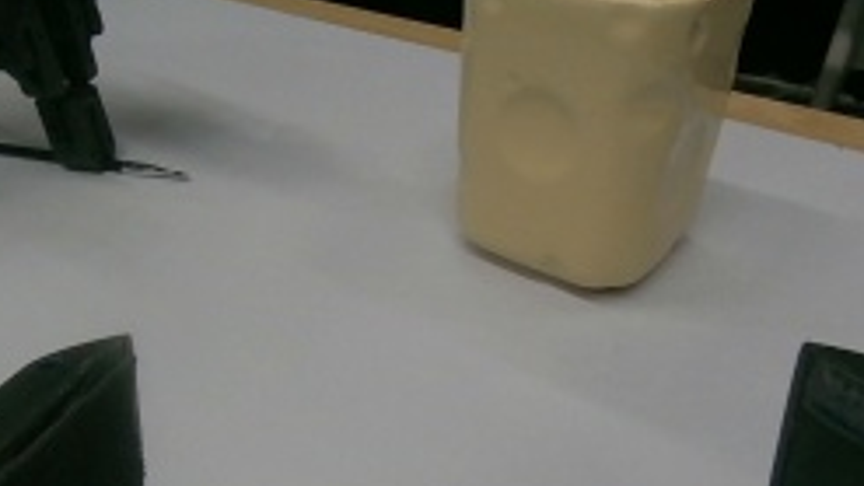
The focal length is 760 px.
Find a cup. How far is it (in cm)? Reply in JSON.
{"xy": [599, 117], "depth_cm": 24.7}
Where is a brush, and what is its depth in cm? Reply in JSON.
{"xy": [15, 152], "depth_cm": 40.9}
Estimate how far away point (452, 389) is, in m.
0.258
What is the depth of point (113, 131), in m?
0.434
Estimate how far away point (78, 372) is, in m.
0.080
